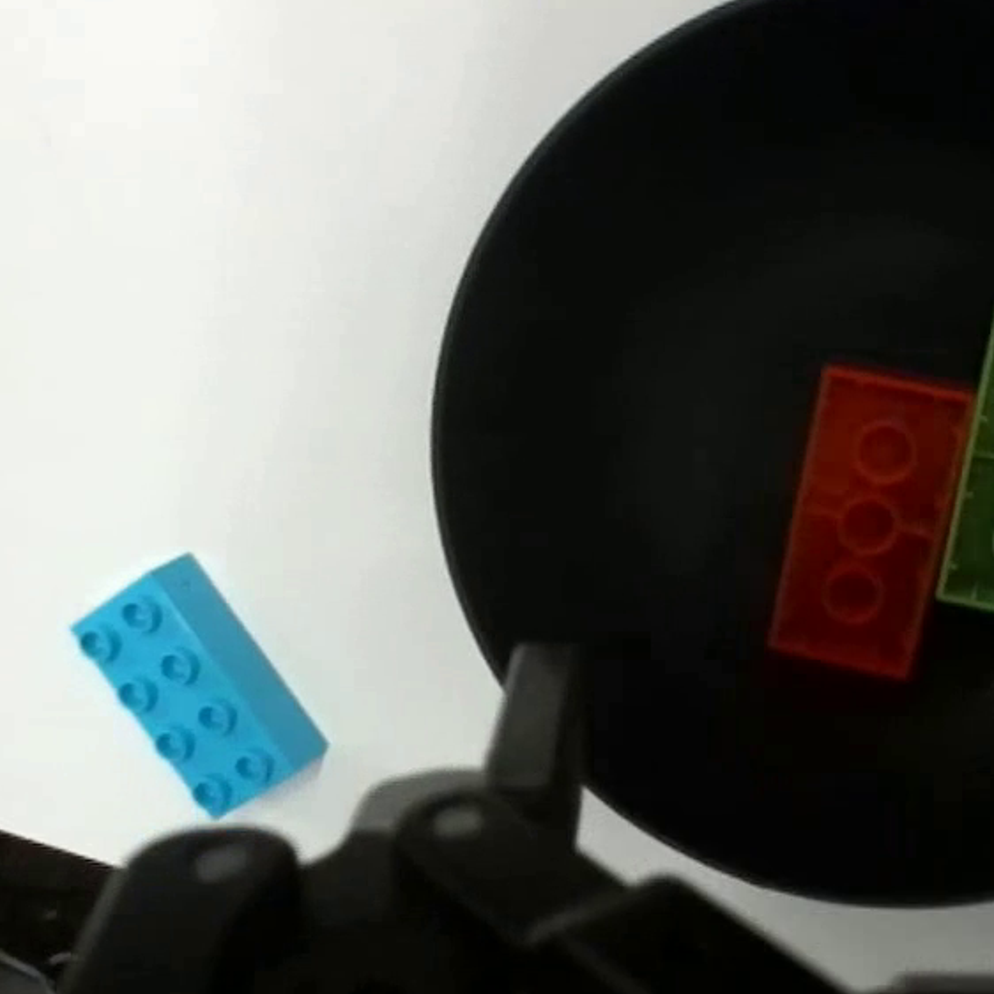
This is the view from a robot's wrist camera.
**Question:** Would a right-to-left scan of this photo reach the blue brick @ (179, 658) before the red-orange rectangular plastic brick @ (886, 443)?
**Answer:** no

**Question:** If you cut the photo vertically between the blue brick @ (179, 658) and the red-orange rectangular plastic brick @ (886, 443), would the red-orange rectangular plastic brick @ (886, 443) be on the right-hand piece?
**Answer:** yes

